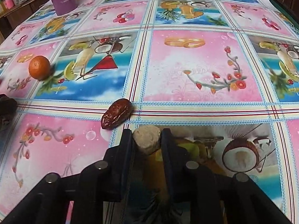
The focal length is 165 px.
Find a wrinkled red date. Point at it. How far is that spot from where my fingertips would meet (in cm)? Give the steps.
Where the fingertips would meet: pixel (146, 138), depth ≈ 12.9 cm
Wrinkled red date: pixel (116, 116), depth ≈ 13.6 cm
Ahead = object depth - fingertip depth = 13.6 - 12.9 = 0.7 cm
Right of the fingertips ≈ -2.5 cm
Down from the fingertips ≈ -1.7 cm
Distance = √(ahead² + right² + down²) = √(0.7² + (-2.5)² + (-1.7)²) = 3.1 cm
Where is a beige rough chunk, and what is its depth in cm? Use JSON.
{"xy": [147, 140], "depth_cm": 11.8}
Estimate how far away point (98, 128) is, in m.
0.144
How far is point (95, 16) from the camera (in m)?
0.315
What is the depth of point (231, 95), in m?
0.147
